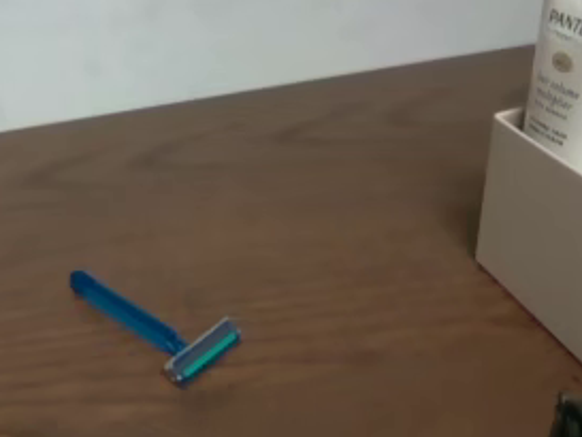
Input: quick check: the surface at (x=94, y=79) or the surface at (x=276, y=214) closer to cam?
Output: The nearer one is the surface at (x=276, y=214).
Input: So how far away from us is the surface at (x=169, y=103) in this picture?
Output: Maybe 609 millimeters.
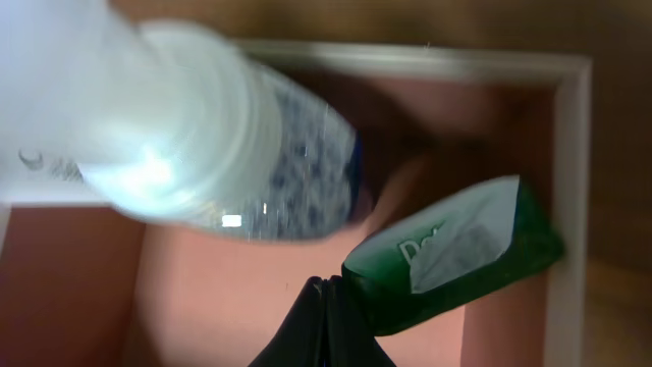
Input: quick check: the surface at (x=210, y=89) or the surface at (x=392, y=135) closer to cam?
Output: The nearer one is the surface at (x=210, y=89).
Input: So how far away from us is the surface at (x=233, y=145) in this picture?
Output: Maybe 67 millimeters.
